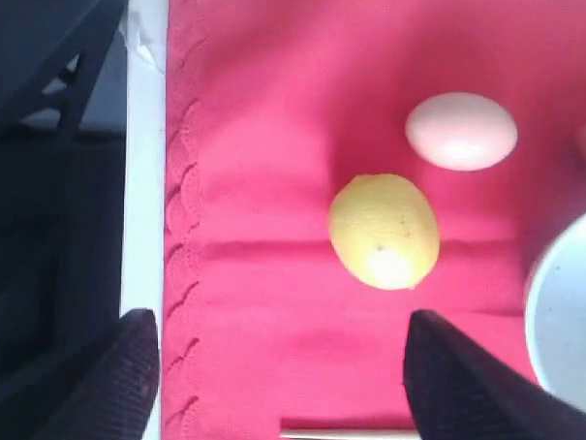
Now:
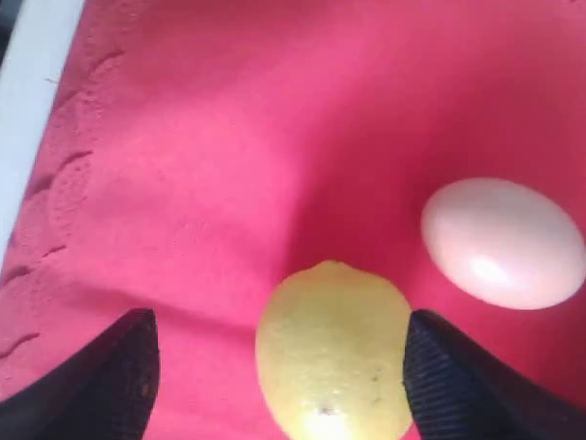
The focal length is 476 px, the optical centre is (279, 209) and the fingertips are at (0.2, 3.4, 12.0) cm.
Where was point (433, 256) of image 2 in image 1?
[418, 152]
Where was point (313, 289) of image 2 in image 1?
[353, 191]
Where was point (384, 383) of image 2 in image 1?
[409, 223]
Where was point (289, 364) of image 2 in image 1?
[352, 232]
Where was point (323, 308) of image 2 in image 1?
[361, 195]
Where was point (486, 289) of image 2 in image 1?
[457, 162]
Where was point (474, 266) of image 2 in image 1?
[443, 148]
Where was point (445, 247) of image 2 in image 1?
[423, 143]
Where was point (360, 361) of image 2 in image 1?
[392, 215]
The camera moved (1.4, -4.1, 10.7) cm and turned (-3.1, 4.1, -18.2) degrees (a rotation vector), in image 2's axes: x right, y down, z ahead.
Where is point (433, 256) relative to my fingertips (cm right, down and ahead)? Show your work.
Same point in image 1: (418, 152)
Lens distortion: small
Corrected for the turn = (418, 152) rotated by (3.1, -4.1, 18.2) degrees = (398, 168)
Shift in y = 168 - 256 = -88 px
Pixels from centre = 168 - 209 = -41 px
Depth = (focal length * move down - pixels from centre * move ahead) / shift = (476 * (-4.1) - (-41) * 10.7) / (-88) = (-1951.6 - (-438.7)) / (-88) = -1512.9 / (-88) = 17.2 cm
Right of the camera = (x - centre x) * depth / focal length = (433 - 279) * 17.2 / 476 = 5.6 cm
Down from the camera = (y - centre y) * depth / focal length = (256 - 209) * 17.2 / 476 = 1.7 cm
Offset = (right, down, depth) - fingertips = (5.6, 1.7, 17.2) - (0.2, 3.4, 12.0) = (5.4, -1.7, 5.2) cm
Would the fingertips close on that exact spot? no
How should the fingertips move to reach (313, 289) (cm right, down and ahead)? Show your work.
Same point in image 1: (353, 191)
Lens distortion: small
Corrected for the turn = (353, 191) rotated by (3.1, -4.1, 18.2) degrees = (325, 184)
Shift in y = 184 - 289 = -105 px
Pixels from centre = 184 - 209 = -25 px
Depth = (focal length * move down - pixels from centre * move ahead) / shift = (476 * (-4.1) - (-25) * 10.7) / (-105) = (-1951.6 - (-267.5)) / (-105) = -1684.1 / (-105) = 16.0 cm
Right of the camera = (x - centre x) * depth / focal length = (313 - 279) * 16.0 / 476 = 1.1 cm
Down from the camera = (y - centre y) * depth / focal length = (289 - 209) * 16.0 / 476 = 2.7 cm
Offset = (right, down, depth) - fingertips = (1.1, 2.7, 16.0) - (0.2, 3.4, 12.0) = (0.9, -0.7, 4.0) cm
Would the fingertips close on that exact spot? no
